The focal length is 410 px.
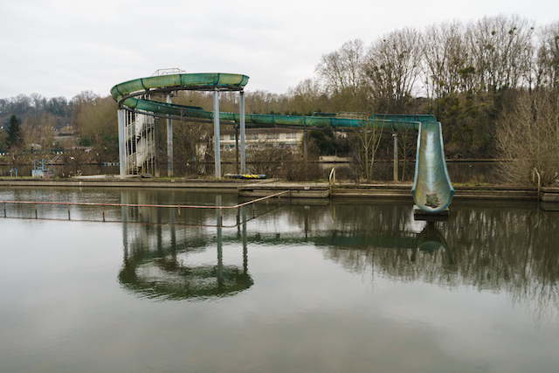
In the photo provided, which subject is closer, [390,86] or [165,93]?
[165,93]

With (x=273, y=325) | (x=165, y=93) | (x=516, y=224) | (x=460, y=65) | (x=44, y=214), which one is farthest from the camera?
(x=460, y=65)

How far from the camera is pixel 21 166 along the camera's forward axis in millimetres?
44375

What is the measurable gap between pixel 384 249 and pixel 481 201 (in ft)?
34.0

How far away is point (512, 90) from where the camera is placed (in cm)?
4631

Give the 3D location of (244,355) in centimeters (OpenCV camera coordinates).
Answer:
(-43, 211, 510)

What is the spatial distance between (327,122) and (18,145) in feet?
216

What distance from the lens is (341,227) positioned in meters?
12.8

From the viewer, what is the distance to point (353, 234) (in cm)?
1182

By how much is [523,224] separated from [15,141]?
83633mm

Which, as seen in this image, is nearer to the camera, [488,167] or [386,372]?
[386,372]

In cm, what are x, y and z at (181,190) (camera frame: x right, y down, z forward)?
(-577, 26, 2392)

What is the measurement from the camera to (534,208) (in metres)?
16.2

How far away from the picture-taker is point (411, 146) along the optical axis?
123ft

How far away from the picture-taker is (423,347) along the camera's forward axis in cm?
527

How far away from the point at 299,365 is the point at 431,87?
1856 inches

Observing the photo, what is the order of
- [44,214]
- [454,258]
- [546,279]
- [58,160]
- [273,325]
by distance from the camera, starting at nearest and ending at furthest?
[273,325] < [546,279] < [454,258] < [44,214] < [58,160]

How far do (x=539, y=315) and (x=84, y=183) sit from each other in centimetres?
2655

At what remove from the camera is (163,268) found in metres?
8.66

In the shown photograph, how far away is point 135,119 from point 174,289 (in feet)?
83.6

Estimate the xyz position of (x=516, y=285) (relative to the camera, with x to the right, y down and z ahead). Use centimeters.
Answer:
(441, 184, 757)

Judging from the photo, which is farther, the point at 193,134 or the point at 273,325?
the point at 193,134

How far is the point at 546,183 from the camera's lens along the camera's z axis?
723 inches
